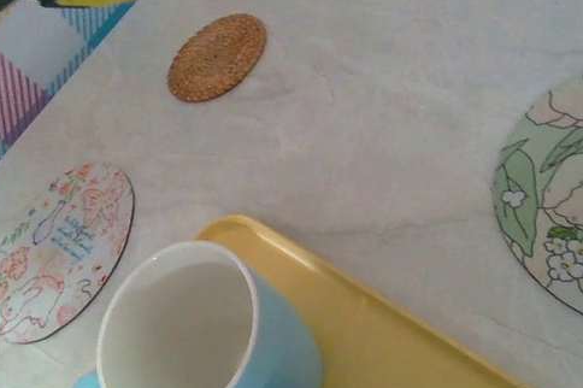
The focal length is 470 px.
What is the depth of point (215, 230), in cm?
34.5
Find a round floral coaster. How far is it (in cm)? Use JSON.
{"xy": [54, 259], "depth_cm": 43.3}
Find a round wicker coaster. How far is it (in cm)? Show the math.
Location: (223, 52)
Edge pixels: (177, 97), (256, 18)
Apparent size = √((256 − 177)² + (97 − 18)²) = 112 px
True size ≈ 10.7 cm
Depth = focal length × true size / apparent size = 470 × 10.7 / 112 = 44.9 cm
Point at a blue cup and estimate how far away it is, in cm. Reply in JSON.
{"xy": [207, 356], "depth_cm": 27.2}
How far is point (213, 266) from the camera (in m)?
0.224
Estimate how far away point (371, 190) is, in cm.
31.3
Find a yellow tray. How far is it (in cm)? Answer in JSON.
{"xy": [394, 371], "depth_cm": 25.2}
